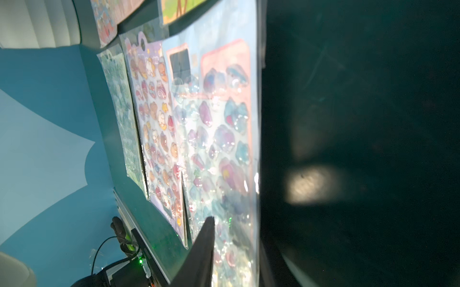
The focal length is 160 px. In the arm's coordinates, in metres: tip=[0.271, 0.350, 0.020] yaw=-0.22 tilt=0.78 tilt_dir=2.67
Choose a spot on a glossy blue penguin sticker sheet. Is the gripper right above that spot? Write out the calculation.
Glossy blue penguin sticker sheet: at (111, 57)
Going straight down, the gripper lands at: (241, 226)
Offset right in the image ≈ -0.226 m
Offset up in the image ≈ 0.107 m
Image right, in the arm's axes = (cos(yaw), sin(yaw)) = (cos(-0.22), sin(-0.22)) = (0.976, -0.218)
Image up, in the arm's axes = (-sin(yaw), cos(yaw)) = (0.218, 0.976)
Move = offset right × image right + offset up × image up = -0.226 × (0.976, -0.218) + 0.107 × (0.218, 0.976) = (-0.197, 0.154) m
Target = tip + move = (0.271, 0.350) + (-0.197, 0.154) = (0.074, 0.504) m
Distance to move = √((-0.197)² + 0.154²) = 0.250 m
Lined up (within 0.02 m)? 0.250 ≥ 0.02, so no
